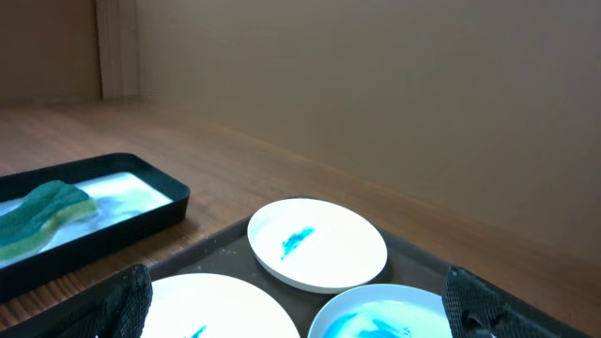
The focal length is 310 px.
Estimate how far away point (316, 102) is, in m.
0.68
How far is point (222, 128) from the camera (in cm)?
81.7
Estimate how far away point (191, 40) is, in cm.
83.5
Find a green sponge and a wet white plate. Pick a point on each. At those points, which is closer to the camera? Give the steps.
Green sponge: pixel (57, 203), depth ≈ 36.8 cm
Wet white plate: pixel (317, 245), depth ≈ 41.4 cm
Depths: 36.8 < 41.4
Answer: green sponge
